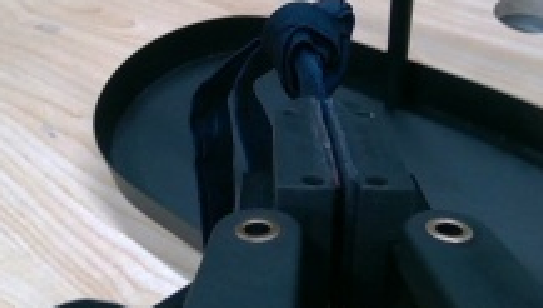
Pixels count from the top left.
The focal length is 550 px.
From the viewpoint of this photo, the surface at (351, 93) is 33.9 centimeters away.
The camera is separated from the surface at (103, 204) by 30.4 centimeters.
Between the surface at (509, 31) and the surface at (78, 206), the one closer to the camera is the surface at (78, 206).
